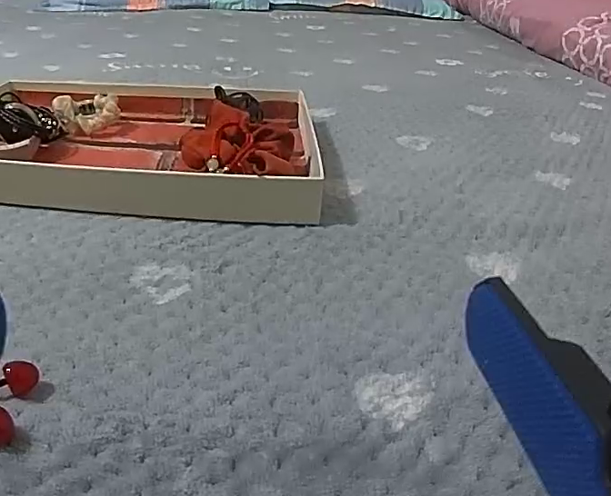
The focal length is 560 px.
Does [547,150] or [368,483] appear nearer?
[368,483]

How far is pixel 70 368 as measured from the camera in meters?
0.238

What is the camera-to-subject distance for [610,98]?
0.755 m

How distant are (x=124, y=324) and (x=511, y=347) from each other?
21.4 centimetres

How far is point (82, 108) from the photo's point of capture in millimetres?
522

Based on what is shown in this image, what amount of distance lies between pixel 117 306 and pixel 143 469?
11.3 centimetres

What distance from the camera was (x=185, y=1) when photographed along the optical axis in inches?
58.92

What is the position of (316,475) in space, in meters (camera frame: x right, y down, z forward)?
(0.006, 0.086, 0.199)

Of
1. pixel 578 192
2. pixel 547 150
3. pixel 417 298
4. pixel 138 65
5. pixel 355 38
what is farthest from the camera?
pixel 355 38

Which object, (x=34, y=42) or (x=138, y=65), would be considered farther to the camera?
(x=34, y=42)

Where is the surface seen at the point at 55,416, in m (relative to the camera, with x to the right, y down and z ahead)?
(-0.098, 0.074, 0.208)

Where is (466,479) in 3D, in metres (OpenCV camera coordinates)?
(0.062, 0.090, 0.195)

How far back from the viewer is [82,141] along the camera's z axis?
1.585 feet

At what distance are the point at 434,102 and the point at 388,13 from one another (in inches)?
40.91

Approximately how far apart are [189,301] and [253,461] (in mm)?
117

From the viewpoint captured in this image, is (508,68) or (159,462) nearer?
(159,462)

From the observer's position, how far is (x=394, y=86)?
0.747 meters

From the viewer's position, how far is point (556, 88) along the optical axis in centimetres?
79.0

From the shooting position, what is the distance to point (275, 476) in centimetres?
19.7

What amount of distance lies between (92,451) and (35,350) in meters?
0.074

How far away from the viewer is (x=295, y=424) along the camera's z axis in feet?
0.731

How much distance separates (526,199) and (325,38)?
84.1cm

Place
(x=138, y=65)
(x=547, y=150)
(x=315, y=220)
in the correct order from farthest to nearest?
(x=138, y=65), (x=547, y=150), (x=315, y=220)
